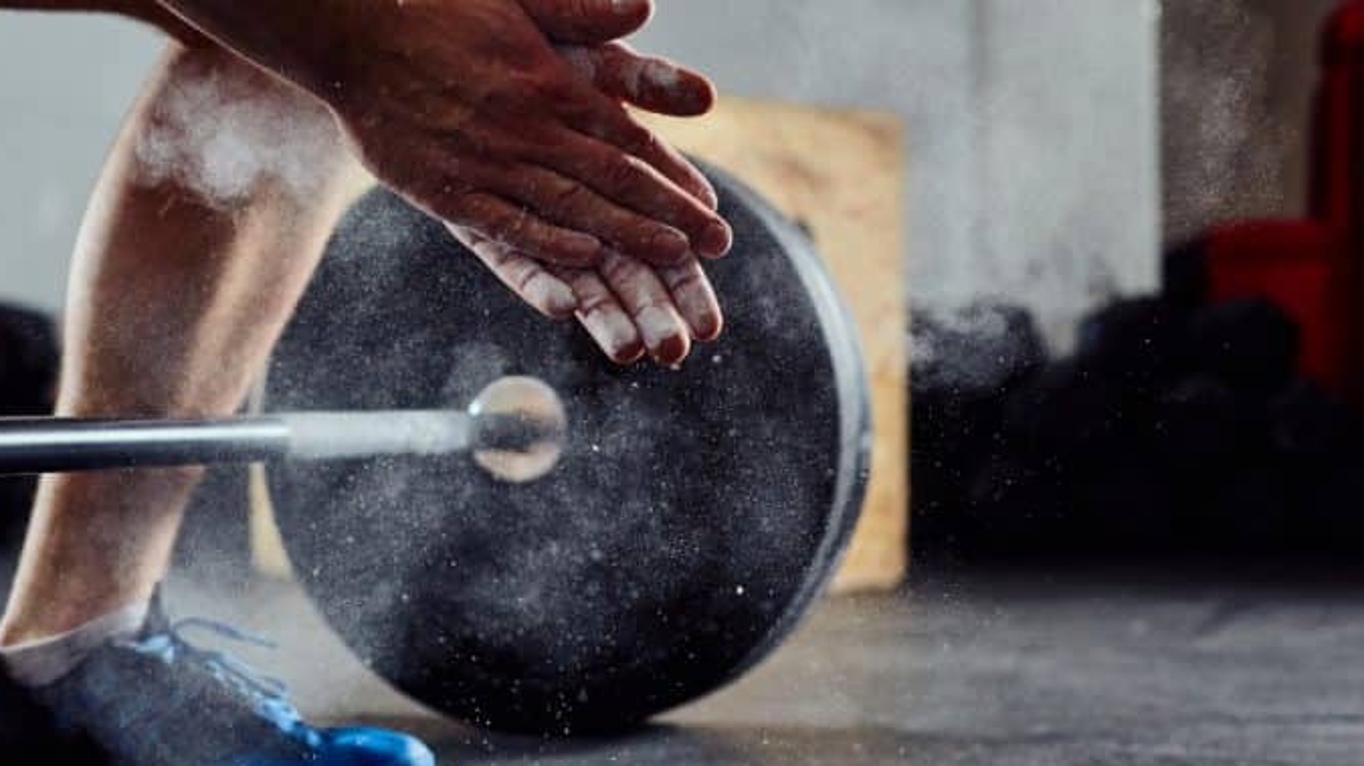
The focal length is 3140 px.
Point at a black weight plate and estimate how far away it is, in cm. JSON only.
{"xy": [613, 516], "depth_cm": 226.0}
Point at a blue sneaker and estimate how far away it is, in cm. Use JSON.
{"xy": [162, 738], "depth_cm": 208.4}
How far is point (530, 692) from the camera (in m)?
2.31
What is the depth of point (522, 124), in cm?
189.5
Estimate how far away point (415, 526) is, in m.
2.32
